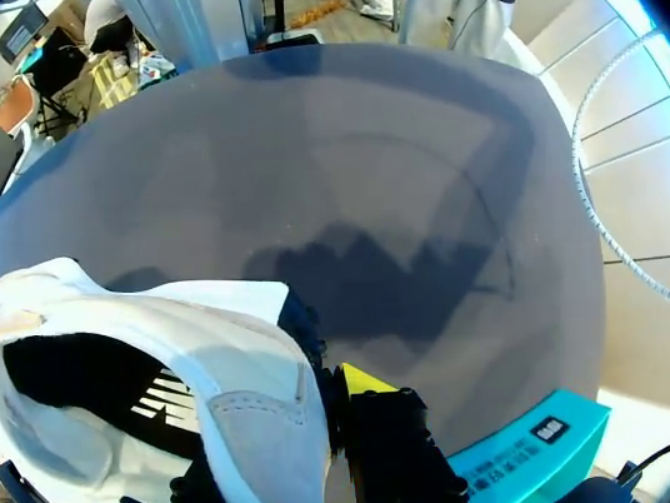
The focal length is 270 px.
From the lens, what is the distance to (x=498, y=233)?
31.5 cm

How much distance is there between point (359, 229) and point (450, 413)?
0.27 meters

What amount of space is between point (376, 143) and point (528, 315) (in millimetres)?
328

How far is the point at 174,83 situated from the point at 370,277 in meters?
0.40

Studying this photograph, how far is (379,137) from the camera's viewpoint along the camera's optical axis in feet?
1.01

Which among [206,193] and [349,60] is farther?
[349,60]

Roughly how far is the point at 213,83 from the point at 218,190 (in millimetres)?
174

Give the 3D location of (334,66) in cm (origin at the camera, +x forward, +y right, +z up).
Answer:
(31.2, 0.3, 26.4)

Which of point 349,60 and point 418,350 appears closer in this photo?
point 418,350

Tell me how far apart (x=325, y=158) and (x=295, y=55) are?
0.608 feet

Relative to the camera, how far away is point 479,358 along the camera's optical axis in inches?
11.54

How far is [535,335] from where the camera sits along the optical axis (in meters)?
0.31

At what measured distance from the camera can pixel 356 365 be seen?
274 millimetres

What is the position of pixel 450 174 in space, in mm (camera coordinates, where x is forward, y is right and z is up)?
(314, 152, 102)

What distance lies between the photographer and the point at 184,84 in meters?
0.28

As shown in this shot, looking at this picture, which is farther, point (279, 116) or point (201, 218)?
point (279, 116)

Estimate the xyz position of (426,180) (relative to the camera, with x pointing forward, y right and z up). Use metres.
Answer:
(0.308, 0.115, 0.088)

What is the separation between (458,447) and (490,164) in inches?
16.35

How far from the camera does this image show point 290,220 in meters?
0.28

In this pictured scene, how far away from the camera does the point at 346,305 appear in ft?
0.92

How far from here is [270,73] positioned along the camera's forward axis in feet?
0.98
